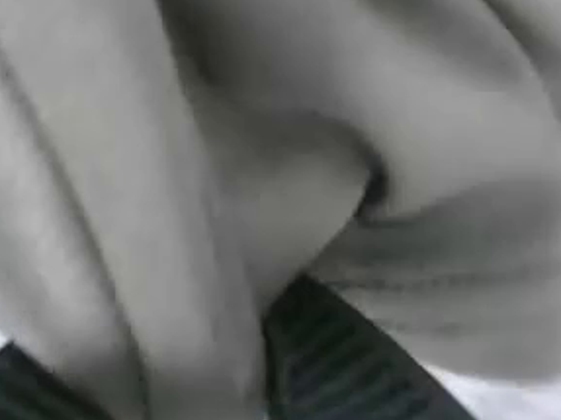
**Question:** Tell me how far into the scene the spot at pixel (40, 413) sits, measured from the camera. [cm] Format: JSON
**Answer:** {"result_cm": 9.7}

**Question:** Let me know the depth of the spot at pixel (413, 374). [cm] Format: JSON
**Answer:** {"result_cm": 10.5}

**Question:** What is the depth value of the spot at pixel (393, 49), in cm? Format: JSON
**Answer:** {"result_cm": 13.3}

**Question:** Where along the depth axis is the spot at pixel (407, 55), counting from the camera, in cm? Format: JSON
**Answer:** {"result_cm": 13.3}

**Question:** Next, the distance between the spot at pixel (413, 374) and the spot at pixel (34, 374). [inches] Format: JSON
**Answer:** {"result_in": 1.7}

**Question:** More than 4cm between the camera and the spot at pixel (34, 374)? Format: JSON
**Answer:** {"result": true}

